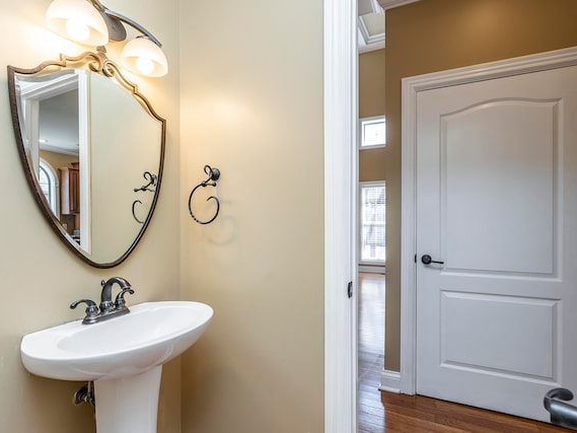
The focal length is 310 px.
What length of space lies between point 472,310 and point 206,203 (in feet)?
5.93

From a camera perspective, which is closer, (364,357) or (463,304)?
(463,304)

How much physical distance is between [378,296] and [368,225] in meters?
2.71

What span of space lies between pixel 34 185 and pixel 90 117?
0.34 meters

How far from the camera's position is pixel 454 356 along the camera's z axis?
2.06m

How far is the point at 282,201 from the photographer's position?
1.31 meters

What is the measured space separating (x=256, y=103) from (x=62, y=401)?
1.34m

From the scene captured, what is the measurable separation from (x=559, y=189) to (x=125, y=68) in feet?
7.74

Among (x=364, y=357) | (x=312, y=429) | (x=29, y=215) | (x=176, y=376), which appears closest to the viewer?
(x=29, y=215)

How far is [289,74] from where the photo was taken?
4.25ft

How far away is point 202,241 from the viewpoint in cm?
151

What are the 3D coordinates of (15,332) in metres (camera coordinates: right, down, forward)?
(-0.84, 0.36, 0.98)

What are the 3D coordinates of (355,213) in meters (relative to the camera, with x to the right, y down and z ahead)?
(0.26, -0.01, 1.22)

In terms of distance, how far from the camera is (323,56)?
121cm

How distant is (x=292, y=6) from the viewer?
1.29 m

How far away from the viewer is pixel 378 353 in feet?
9.54

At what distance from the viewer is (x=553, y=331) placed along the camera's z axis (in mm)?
1816

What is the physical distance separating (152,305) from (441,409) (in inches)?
76.0

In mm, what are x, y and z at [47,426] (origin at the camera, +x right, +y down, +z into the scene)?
(-812, 707, 1064)

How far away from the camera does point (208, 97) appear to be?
58.5 inches

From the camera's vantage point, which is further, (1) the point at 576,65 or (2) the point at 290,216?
(1) the point at 576,65

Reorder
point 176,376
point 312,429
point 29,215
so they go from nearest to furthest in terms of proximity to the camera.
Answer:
point 29,215, point 312,429, point 176,376

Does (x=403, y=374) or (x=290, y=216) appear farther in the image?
(x=403, y=374)
